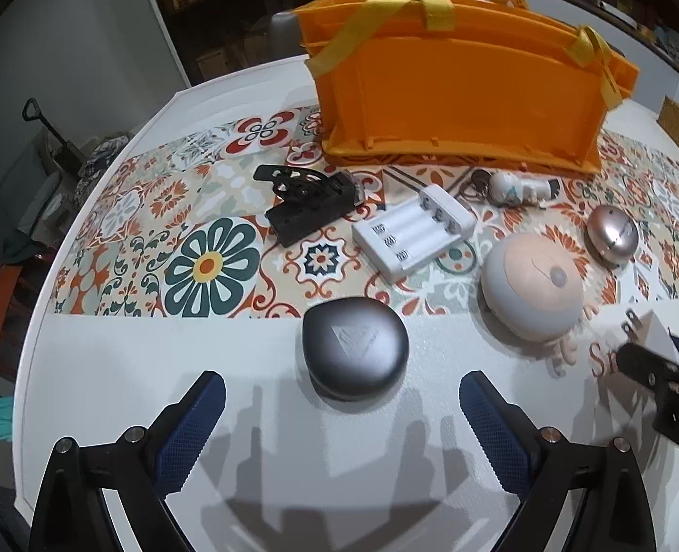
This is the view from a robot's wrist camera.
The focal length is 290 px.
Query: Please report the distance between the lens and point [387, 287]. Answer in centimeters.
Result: 18 centimeters
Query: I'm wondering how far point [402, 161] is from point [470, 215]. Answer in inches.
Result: 4 inches
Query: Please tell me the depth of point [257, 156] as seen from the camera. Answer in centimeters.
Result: 29 centimeters
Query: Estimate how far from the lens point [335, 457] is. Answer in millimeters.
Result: 134 millimeters
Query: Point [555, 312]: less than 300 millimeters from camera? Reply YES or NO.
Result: YES
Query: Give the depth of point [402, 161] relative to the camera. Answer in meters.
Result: 0.24 meters
